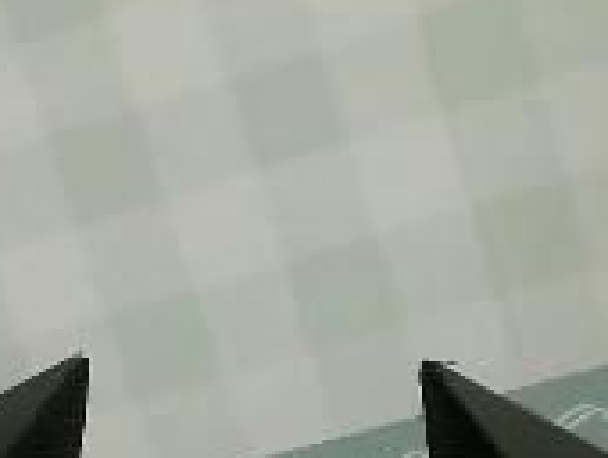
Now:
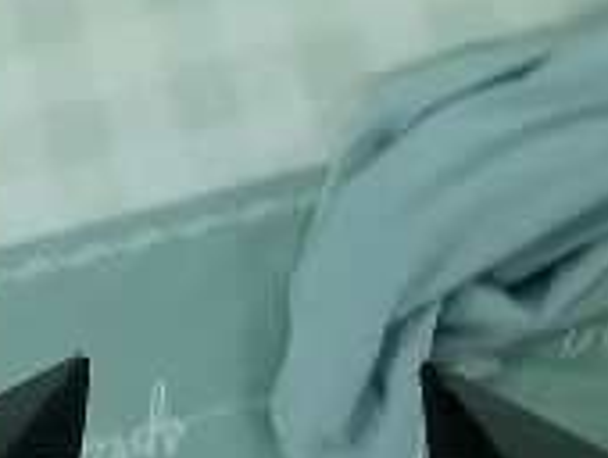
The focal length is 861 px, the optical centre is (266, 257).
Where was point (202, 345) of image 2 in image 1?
out of view
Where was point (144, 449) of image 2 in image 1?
out of view
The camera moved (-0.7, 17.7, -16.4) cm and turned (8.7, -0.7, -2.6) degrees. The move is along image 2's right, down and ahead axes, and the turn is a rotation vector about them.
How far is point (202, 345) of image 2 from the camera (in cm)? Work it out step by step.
Same point in image 1: out of view, so can't triangulate
Depth ≈ 50.6 cm
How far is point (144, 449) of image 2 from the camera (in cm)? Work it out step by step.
Same point in image 1: out of view, so can't triangulate
Depth ≈ 50.6 cm
